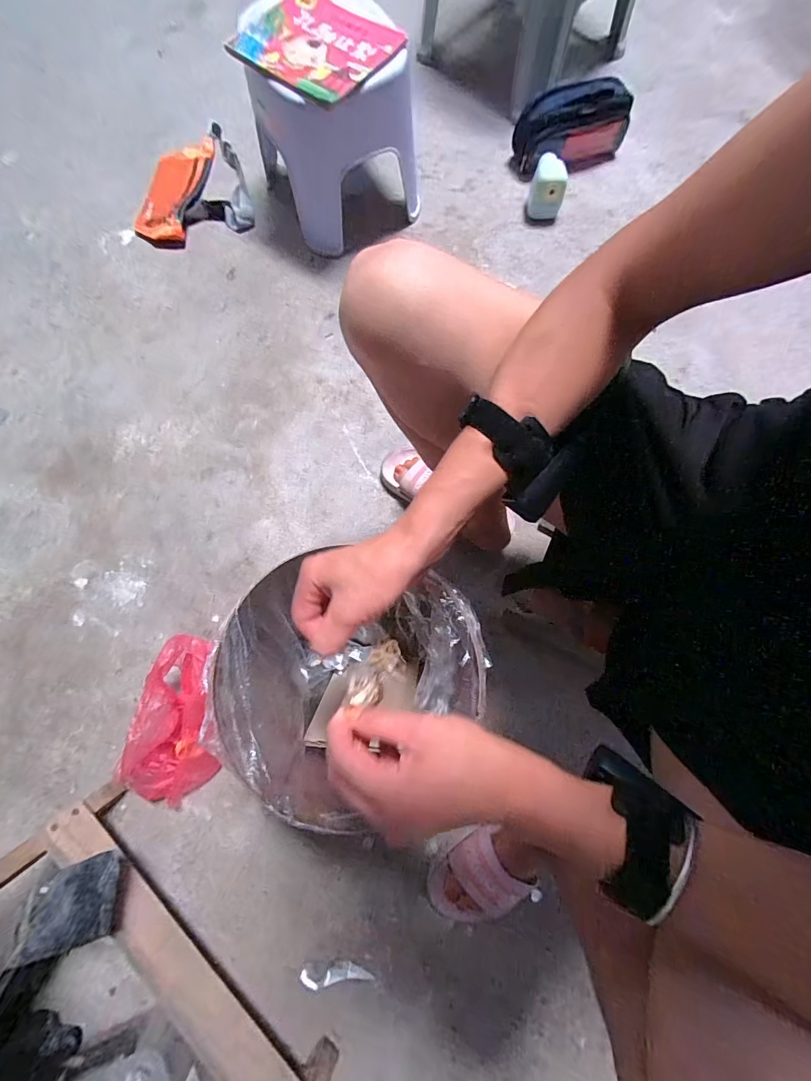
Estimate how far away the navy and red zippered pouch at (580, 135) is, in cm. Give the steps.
Edges: (514, 126), (629, 125)
Physical span ≈ 23.0 cm
Span in pixels = √((629 − 514)² + (126 − 125)²) = 115 px
Focal length ≈ 400 px
Depth = focal length × physical span ÷ span in pixels = 400 × 23.0 ÷ 115 = 80.0 cm
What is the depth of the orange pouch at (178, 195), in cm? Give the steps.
Edges: (204, 136), (165, 247)
Physical span ≈ 24.7 cm
Span in pixels = √((204 − 165)² + (247 − 136)²) = 118 px
Depth = focal length × physical span ÷ span in pixels = 400 × 24.7 ÷ 118 = 83.7 cm
